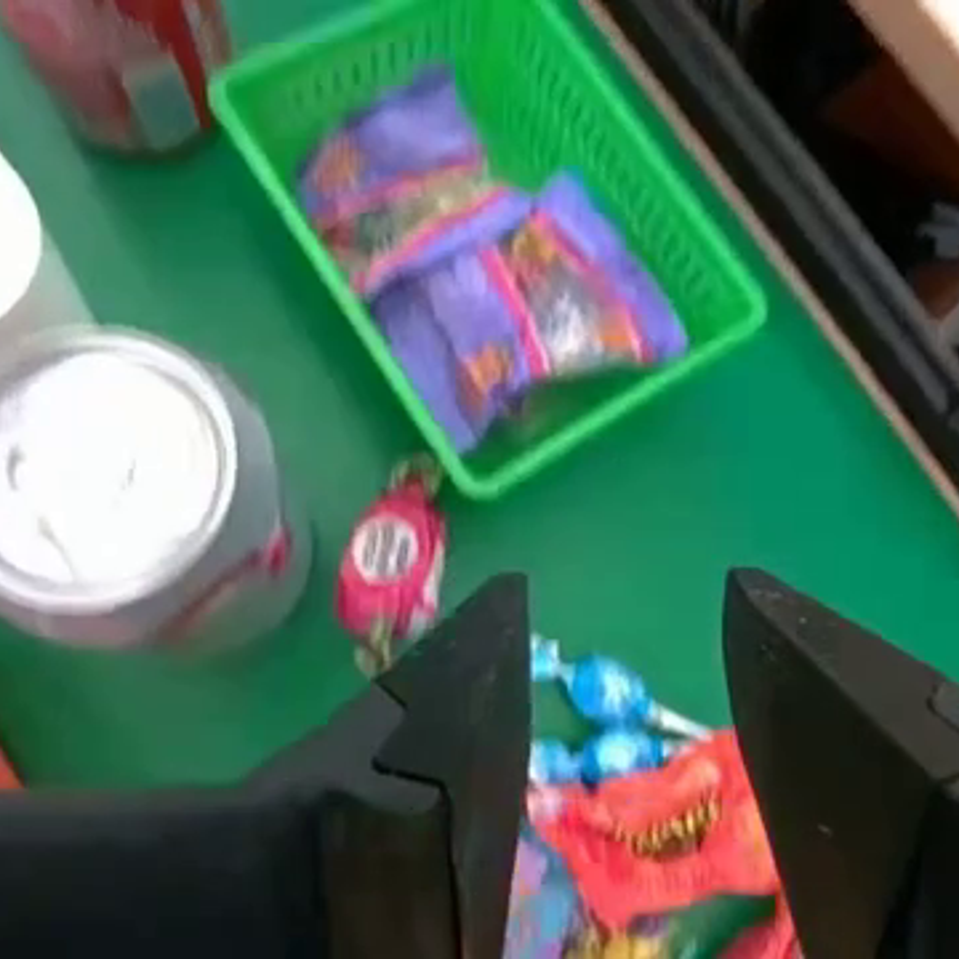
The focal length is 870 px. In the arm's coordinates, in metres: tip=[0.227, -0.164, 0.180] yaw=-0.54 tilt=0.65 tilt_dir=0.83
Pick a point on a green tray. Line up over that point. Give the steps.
Green tray: pixel (486, 241)
Where the gripper would land: (482, 688)
Gap right in the picture ≈ -0.006 m
Gap up in the picture ≈ 0.144 m
Picture right, in the arm's axes = (cos(yaw), sin(yaw)) = (cos(-0.54), sin(-0.54)) = (0.858, -0.514)
Picture up, in the arm's axes = (-sin(yaw), cos(yaw)) = (0.514, 0.858)
Move = gap right × picture right + gap up × picture up = -0.006 × (0.858, -0.514) + 0.144 × (0.514, 0.858) = (0.069, 0.127) m
Goal = tip + move = (0.227, -0.164) + (0.069, 0.127) = (0.296, -0.037) m
Length of the move = √(0.069² + 0.127²) = 0.145 m
Lined up before moving (within 0.02 m)? 0.145 ≥ 0.02, so no
